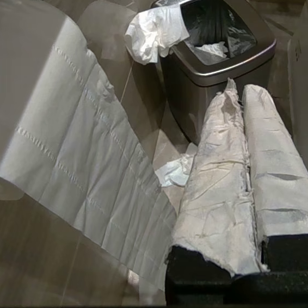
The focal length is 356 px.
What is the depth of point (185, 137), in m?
0.859
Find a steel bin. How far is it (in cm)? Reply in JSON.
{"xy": [217, 75], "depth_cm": 60.3}
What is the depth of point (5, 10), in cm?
20.9
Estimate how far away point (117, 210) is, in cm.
31.1
